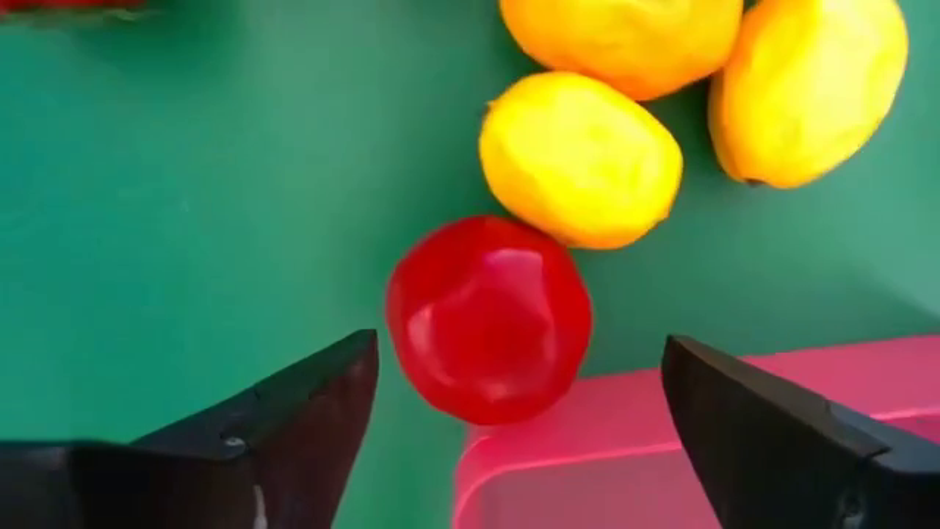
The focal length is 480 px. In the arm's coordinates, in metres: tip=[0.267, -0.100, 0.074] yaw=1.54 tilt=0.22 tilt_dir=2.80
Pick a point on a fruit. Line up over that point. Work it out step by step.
Fruit: pixel (488, 303)
Going straight down, the gripper lands at: (505, 326)
Gap right in the picture: about -0.004 m
Gap up in the picture: about 0.007 m
Picture right, in the arm's axes = (cos(yaw), sin(yaw)) = (cos(1.54), sin(1.54)) = (0.031, 1.000)
Picture up, in the arm's axes = (-sin(yaw), cos(yaw)) = (-1.000, 0.031)
Move = gap right * picture right + gap up * picture up = -0.004 * (0.031, 1.000) + 0.007 * (-1.000, 0.031) = (-0.007, -0.004) m
Goal = tip + move = (0.267, -0.100) + (-0.007, -0.004) = (0.260, -0.104) m
Distance to move = sqrt((-0.007)^2 + (-0.004)^2) = 0.008 m
Lined up before the move (within 0.02 m)? 0.008 < 0.02, so yes
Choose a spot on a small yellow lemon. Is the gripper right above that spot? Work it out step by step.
Small yellow lemon: pixel (579, 152)
Going straight down, the gripper lands at: (505, 326)
Gap right in the picture: about 0.025 m
Gap up in the picture: about 0.049 m
Picture right, in the arm's axes = (cos(yaw), sin(yaw)) = (cos(1.54), sin(1.54)) = (0.031, 1.000)
Picture up, in the arm's axes = (-sin(yaw), cos(yaw)) = (-1.000, 0.031)
Move = gap right * picture right + gap up * picture up = 0.025 * (0.031, 1.000) + 0.049 * (-1.000, 0.031) = (-0.048, 0.027) m
Goal = tip + move = (0.267, -0.100) + (-0.048, 0.027) = (0.219, -0.073) m
Distance to move = sqrt((-0.048)^2 + 0.027^2) = 0.055 m
Lined up (within 0.02 m)? 0.055 >= 0.02, so no
